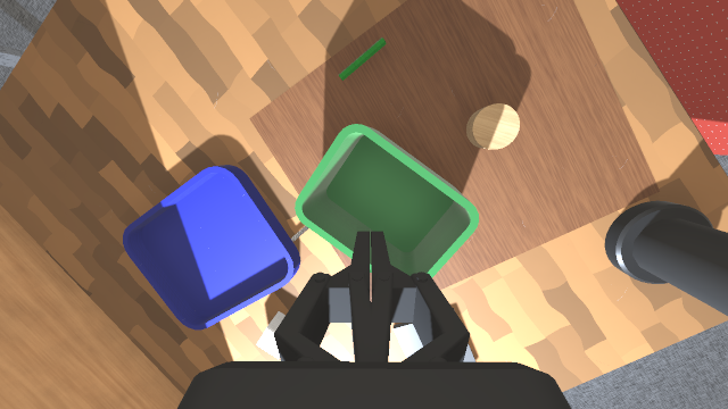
1. From this vantage point, how far off is the block at (x=269, y=336)? Roughly is fine.
367 mm
2. From this vantage point, how far off is the cylinder at (x=493, y=126)? Roughly is fine.
275 mm
3. From this vantage point, how far off is the bolt at (x=299, y=233)? Roughly is fine.
356 mm
4. From this vantage point, how far off is the spot at (x=145, y=226)? Roughly is fine.
396 mm
5. From this vantage point, how far off is the spot at (x=569, y=366)? Roughly is fine.
355 mm
6. From this vantage point, how far off is the bin at (x=386, y=202)? Roughly is fine.
337 mm
7. How far back from the lens is the tray at (x=212, y=247)? Roughly is fine.
387 mm
